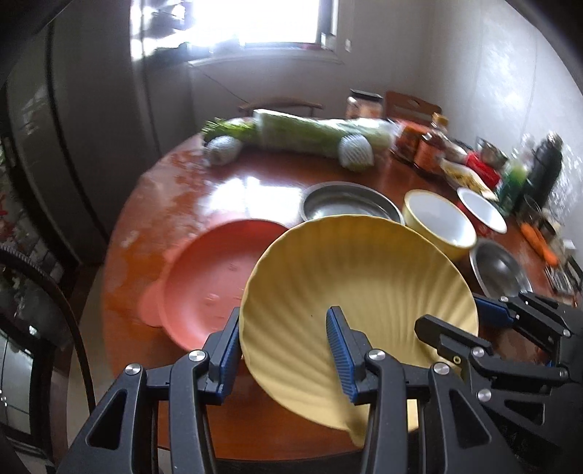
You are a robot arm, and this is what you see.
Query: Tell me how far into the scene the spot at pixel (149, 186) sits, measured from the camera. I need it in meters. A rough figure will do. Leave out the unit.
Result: 0.34
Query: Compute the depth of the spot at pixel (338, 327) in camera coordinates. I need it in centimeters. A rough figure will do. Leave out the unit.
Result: 10
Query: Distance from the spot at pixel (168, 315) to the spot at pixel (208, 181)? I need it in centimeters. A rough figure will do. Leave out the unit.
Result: 26
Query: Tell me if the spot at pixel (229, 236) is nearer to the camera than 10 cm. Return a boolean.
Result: False
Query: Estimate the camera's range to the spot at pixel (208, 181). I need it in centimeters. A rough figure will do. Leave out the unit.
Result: 35
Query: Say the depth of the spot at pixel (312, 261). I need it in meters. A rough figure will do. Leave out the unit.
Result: 0.15
